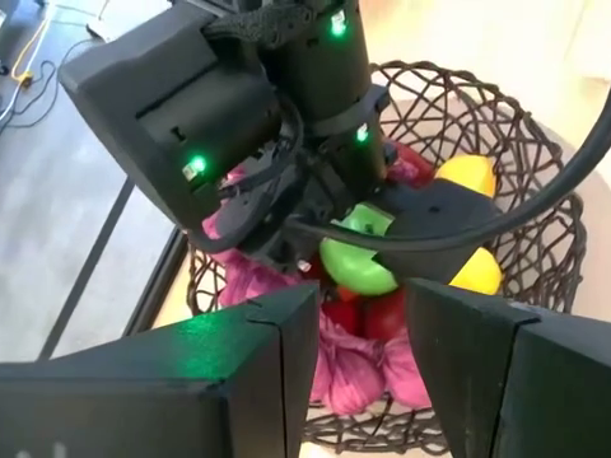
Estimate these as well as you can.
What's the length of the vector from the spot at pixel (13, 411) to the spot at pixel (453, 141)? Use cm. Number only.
40.0
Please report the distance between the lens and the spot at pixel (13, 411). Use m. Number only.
0.039
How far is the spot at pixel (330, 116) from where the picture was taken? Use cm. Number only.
20.2
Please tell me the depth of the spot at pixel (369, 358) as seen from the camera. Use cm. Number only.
27.0
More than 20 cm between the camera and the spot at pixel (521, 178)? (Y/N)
Y
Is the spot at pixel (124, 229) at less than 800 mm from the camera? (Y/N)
N
